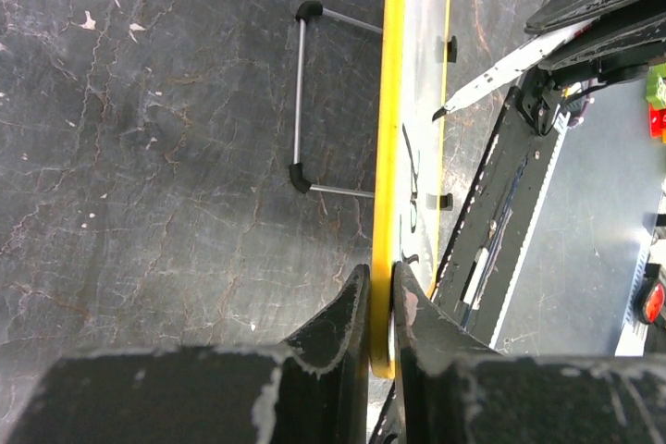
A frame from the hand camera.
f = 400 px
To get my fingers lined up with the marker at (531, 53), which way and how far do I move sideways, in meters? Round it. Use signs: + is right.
+0.06
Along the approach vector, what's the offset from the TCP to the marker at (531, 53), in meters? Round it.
0.08
